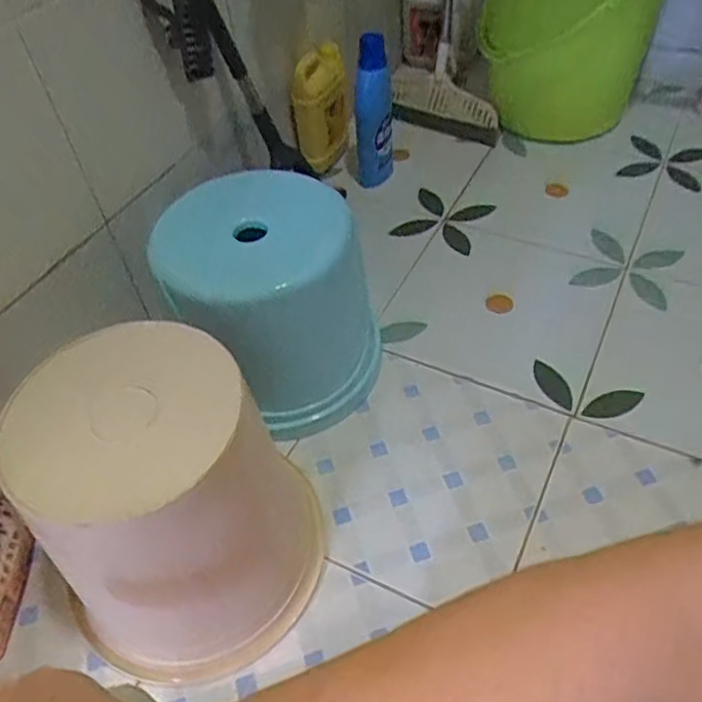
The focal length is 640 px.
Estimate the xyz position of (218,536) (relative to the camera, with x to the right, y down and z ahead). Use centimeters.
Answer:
(-11.1, 15.5, 53.7)

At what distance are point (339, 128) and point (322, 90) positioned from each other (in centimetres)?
8.0

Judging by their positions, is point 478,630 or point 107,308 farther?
point 107,308

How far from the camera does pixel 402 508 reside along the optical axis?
2.461 ft

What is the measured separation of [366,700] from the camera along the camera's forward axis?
250 mm

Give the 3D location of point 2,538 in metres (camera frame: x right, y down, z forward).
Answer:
(-0.363, 0.195, 0.668)

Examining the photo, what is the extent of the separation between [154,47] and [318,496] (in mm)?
613

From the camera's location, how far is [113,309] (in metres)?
0.939

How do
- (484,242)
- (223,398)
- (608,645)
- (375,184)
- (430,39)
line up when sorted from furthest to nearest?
1. (430,39)
2. (375,184)
3. (484,242)
4. (223,398)
5. (608,645)

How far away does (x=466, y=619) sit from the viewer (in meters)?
0.265

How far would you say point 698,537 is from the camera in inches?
10.34

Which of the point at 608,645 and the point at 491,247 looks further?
the point at 491,247

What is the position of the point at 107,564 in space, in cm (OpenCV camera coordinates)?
(-19.3, 17.0, 50.8)

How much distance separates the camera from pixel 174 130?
0.936 m

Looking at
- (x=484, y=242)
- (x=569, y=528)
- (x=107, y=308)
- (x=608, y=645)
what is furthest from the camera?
(x=484, y=242)

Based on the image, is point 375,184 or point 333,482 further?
point 375,184

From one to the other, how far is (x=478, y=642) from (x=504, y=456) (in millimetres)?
553

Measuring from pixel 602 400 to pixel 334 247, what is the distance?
397 millimetres

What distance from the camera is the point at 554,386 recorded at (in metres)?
0.836

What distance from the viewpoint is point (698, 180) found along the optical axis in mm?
1184

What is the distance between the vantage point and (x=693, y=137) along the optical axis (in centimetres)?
109.8

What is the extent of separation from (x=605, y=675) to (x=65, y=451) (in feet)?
1.376

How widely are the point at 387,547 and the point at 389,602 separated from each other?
61 millimetres
